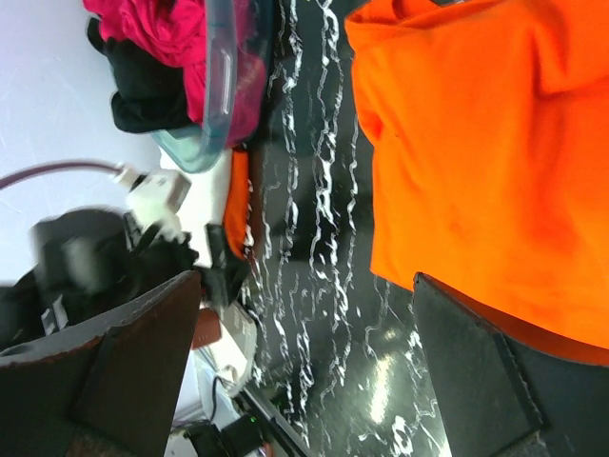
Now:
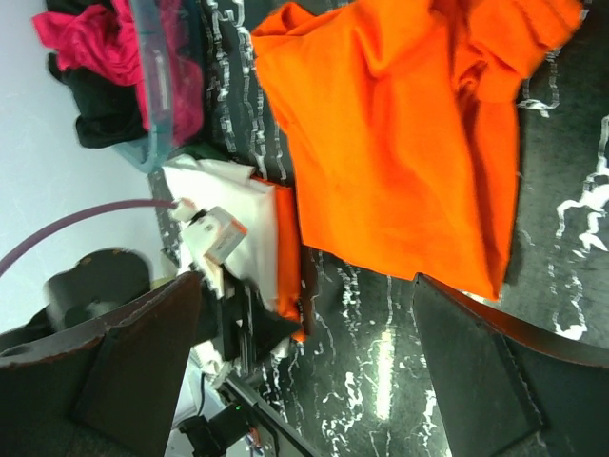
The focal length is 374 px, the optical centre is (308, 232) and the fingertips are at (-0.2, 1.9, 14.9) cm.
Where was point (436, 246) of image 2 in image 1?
[580, 317]
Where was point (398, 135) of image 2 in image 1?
[563, 175]
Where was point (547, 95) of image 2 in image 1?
out of view
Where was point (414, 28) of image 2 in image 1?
out of view
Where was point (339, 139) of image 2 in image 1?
[473, 168]
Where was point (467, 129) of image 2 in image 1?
out of view
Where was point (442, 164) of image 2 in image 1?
out of view
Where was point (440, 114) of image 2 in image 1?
out of view
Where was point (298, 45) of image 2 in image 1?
[427, 40]
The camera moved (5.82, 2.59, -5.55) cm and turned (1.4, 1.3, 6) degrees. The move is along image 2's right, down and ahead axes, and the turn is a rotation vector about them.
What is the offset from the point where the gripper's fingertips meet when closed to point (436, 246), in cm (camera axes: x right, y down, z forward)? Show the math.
Same point in image 1: (580, 317)
Lens distortion: small
Without the rotation = (580, 317) rotated by (-1.4, -1.3, -6) degrees = (576, 297)
Disparity in x = 576 - 436 = 140 px
Pixels from centre = 576 - 308 = 268 px
Depth = (focal length * move right - pixels from centre * move ahead) / disparity = (374 * 5.82 - 268 * (-5.55)) / 140 = (2176.68 - (-1487.4)) / 140 = 3664.08 / 140 = 26.2 cm
Right of the camera = (x - centre x) * depth / focal length = (436 - 308) * 26.2 / 374 = 9.0 cm
Down from the camera = (y - centre y) * depth / focal length = (246 - 232) * 26.2 / 374 = 1.0 cm
Offset = (right, down, depth) - fingertips = (9.0, 1.0, 26.2) - (-0.2, 1.9, 14.9) = (9.2, -0.9, 11.3) cm
Between the fingers? no
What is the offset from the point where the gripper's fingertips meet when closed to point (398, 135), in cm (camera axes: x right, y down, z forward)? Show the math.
Same point in image 1: (563, 175)
Lens distortion: small
Without the rotation = (563, 175) rotated by (-1.4, -1.3, -6) degrees = (543, 160)
Disparity in x = 543 - 398 = 145 px
Pixels from centre = 543 - 308 = 235 px
Depth = (focal length * move right - pixels from centre * move ahead) / disparity = (374 * 5.82 - 235 * (-5.55)) / 145 = (2176.68 - (-1304.25)) / 145 = 3480.93 / 145 = 24.0 cm
Right of the camera = (x - centre x) * depth / focal length = (398 - 308) * 24.0 / 374 = 5.8 cm
Down from the camera = (y - centre y) * depth / focal length = (135 - 232) * 24.0 / 374 = -6.2 cm
Offset = (right, down, depth) - fingertips = (5.8, -6.2, 24.0) - (-0.2, 1.9, 14.9) = (6.0, -8.1, 9.1) cm
Between the fingers? no
